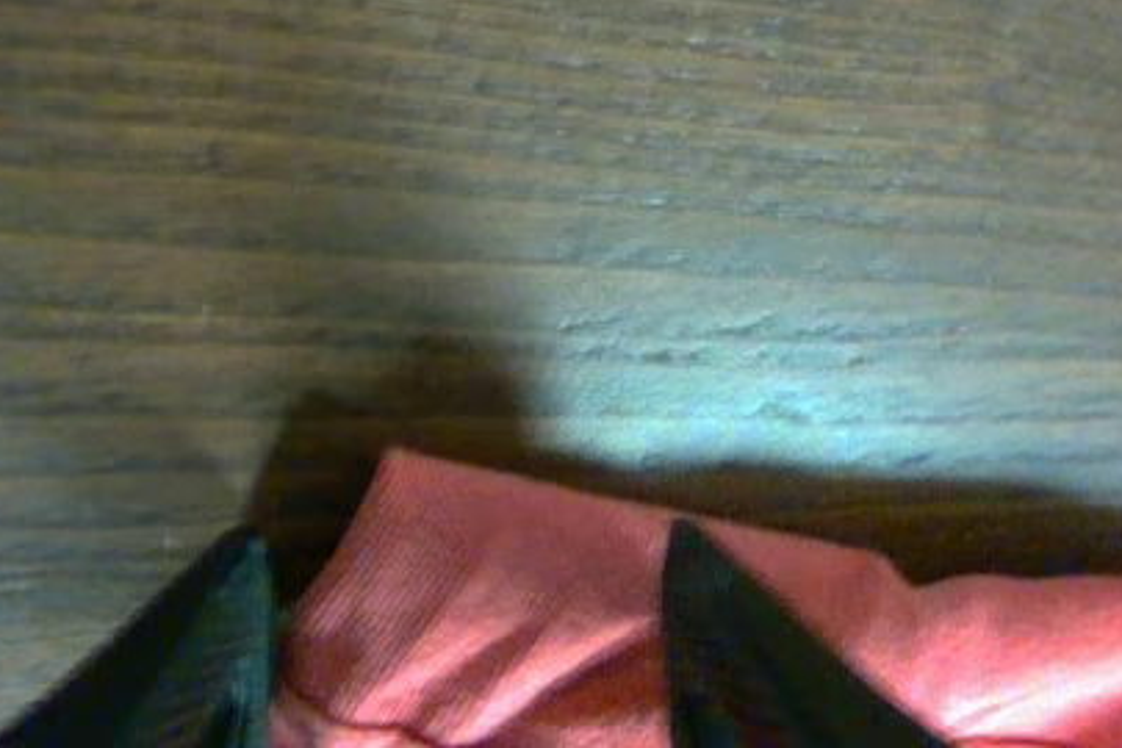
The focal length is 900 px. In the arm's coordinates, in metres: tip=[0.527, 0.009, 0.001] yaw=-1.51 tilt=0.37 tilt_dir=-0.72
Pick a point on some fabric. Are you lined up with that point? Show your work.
Fabric: at (477, 613)
Spot straight below the gripper: (458, 563)
Error right in the picture ≈ 0.003 m
Error up in the picture ≈ -0.006 m
Picture right, in the arm's axes = (cos(yaw), sin(yaw)) = (cos(-1.51), sin(-1.51)) = (0.061, -0.998)
Picture up, in the arm's axes = (-sin(yaw), cos(yaw)) = (0.998, 0.061)
Move = error right * picture right + error up * picture up = 0.003 * (0.061, -0.998) + (-0.006) * (0.998, 0.061) = (-0.006, -0.003) m
Goal = tip + move = (0.527, 0.009) + (-0.006, -0.003) = (0.521, 0.006) m
Distance to move = sqrt((-0.006)^2 + (-0.003)^2) = 0.007 m
Lined up (within 0.02 m)? 0.007 < 0.02, so yes
